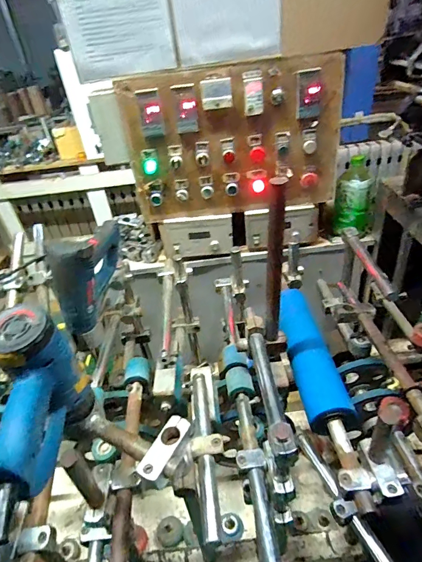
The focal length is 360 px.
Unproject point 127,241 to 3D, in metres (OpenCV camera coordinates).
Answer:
(-0.250, -0.119, 1.081)

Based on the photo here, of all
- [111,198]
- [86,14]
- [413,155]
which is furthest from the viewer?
[111,198]

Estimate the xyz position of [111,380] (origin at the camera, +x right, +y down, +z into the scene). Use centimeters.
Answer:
(-21.7, 21.8, 78.9)

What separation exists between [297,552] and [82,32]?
1.09 m

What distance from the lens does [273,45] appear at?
75.4 cm

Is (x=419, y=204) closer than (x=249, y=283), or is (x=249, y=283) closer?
(x=419, y=204)

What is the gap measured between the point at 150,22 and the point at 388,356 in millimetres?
786

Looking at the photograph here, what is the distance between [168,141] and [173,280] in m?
0.32

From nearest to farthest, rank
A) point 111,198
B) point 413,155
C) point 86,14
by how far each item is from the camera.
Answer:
point 86,14
point 413,155
point 111,198

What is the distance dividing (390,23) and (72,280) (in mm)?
841

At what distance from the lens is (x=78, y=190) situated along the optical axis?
2116mm

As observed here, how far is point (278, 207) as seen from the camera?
0.91 metres

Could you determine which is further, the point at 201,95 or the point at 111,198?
the point at 111,198

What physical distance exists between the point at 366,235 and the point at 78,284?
2.460 feet

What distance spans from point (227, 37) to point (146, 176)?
0.34 metres

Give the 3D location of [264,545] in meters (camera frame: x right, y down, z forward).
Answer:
(0.069, 0.341, 0.466)

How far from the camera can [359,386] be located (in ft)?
2.66

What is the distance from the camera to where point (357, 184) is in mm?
905

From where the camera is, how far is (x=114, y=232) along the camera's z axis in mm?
777

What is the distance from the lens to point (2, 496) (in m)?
0.29

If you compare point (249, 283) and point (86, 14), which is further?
point (249, 283)

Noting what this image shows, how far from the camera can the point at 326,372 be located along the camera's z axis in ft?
2.08

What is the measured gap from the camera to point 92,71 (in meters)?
0.75
